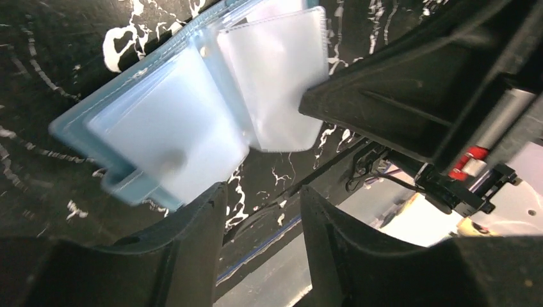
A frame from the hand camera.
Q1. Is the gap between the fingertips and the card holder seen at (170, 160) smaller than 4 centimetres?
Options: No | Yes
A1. No

